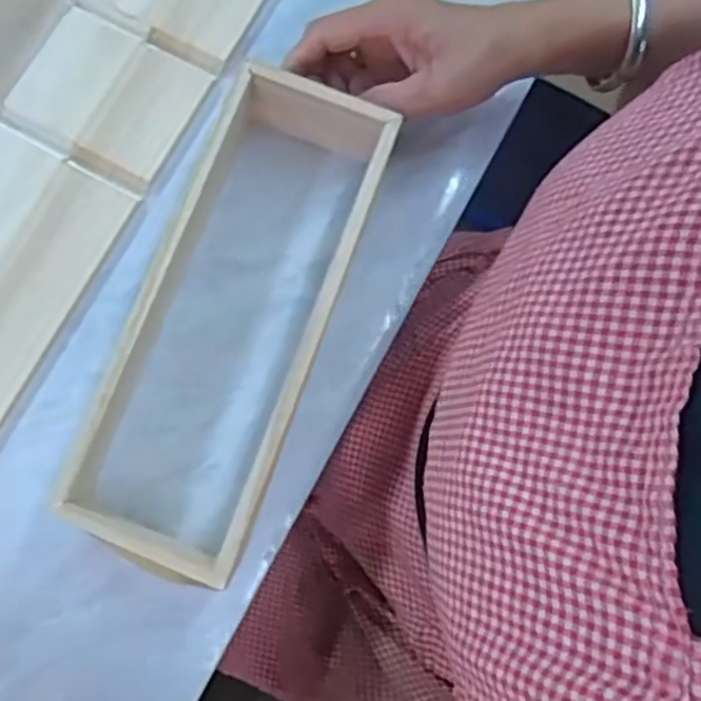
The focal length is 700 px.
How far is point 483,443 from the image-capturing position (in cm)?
25.2

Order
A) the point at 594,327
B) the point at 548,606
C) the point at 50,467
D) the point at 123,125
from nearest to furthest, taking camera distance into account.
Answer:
the point at 548,606
the point at 594,327
the point at 50,467
the point at 123,125

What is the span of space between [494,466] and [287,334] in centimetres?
21.3

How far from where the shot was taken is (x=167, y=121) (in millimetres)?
444

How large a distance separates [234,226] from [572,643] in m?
0.316

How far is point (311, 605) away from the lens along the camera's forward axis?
1.599 ft

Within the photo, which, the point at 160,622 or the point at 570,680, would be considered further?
the point at 160,622

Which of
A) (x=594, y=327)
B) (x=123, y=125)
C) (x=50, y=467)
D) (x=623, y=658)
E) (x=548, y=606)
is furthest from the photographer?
(x=123, y=125)

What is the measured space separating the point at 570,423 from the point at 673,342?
38 millimetres

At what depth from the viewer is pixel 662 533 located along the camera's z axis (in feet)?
0.622

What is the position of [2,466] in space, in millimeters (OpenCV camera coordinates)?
(-206, 69, 386)

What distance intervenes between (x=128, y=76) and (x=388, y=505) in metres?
0.329

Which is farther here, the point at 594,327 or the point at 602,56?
the point at 602,56

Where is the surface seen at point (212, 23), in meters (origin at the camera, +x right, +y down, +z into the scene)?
(-0.095, -0.223, 0.457)

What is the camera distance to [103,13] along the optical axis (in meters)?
0.450

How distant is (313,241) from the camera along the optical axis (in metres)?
0.448

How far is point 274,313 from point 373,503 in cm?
13.7

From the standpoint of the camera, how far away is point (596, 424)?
0.226m

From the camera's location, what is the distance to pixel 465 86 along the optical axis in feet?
1.339

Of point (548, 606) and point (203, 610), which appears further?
point (203, 610)

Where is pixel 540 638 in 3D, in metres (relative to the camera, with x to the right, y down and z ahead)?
(0.051, 0.080, 0.212)

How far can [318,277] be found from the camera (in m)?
0.444

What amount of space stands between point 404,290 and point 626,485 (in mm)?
260
